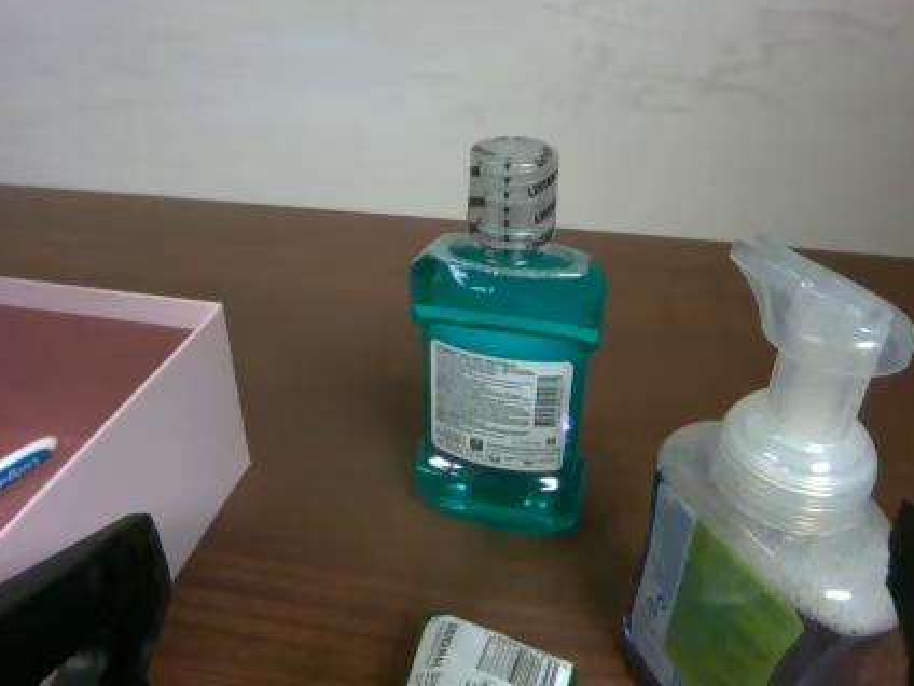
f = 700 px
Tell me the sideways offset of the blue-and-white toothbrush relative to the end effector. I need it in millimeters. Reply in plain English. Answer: Around 232 millimetres left.
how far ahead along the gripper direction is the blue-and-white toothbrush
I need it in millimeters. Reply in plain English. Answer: Close to 199 millimetres.
